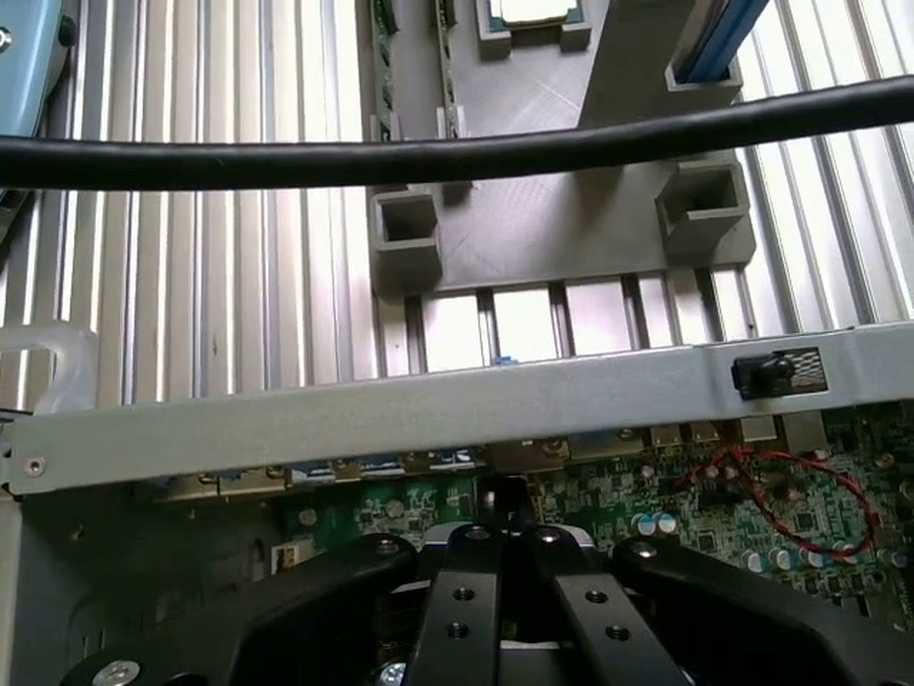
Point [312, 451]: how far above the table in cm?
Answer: 17.0
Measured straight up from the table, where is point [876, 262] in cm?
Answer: 0.0
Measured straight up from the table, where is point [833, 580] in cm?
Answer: 2.3
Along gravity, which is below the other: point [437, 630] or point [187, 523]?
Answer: point [187, 523]
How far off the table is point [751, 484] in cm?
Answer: 2.2
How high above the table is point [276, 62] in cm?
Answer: 0.0
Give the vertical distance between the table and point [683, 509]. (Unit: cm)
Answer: 2.0
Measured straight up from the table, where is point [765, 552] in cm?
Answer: 2.1
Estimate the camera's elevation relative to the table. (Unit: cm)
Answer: 29.1
